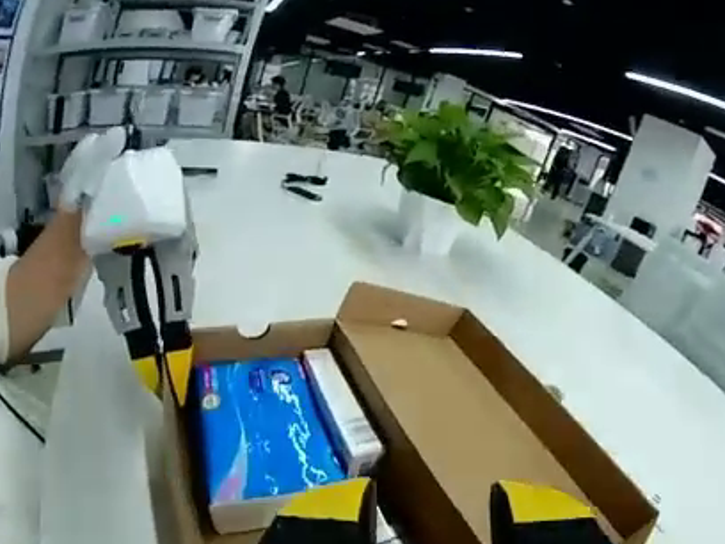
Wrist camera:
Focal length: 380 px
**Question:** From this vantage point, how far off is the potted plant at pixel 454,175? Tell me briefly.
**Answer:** About 0.692 meters.

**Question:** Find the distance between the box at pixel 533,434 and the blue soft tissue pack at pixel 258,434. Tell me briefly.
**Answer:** ~0.246 meters

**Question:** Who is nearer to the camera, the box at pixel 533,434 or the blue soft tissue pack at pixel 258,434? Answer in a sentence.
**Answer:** The blue soft tissue pack is nearer the lens.

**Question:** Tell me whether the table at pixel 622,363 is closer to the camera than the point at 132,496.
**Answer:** Nope

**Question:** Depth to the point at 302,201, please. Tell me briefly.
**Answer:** Maybe 0.948 meters.

